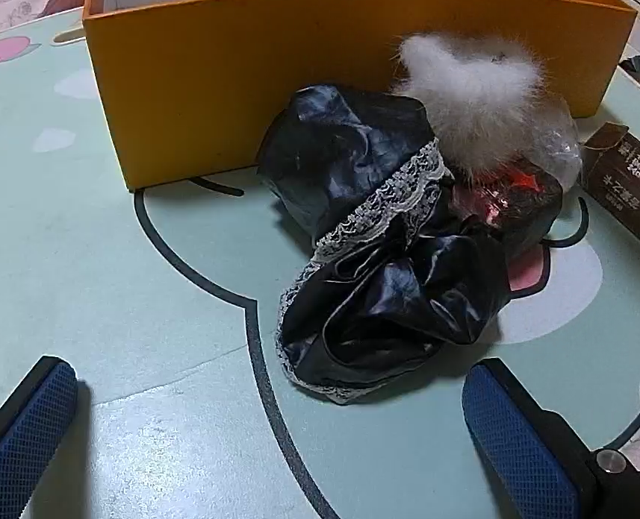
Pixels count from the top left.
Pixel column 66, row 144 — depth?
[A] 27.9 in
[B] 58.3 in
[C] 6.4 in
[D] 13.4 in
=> C
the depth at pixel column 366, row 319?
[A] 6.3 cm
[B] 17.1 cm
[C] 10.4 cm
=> C
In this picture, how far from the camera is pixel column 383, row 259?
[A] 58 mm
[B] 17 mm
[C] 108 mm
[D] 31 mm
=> C
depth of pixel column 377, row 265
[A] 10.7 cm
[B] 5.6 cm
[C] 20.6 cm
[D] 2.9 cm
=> A
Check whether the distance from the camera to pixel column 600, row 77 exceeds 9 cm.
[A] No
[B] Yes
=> B
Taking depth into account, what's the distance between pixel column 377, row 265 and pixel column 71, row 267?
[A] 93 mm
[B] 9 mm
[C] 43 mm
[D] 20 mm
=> A
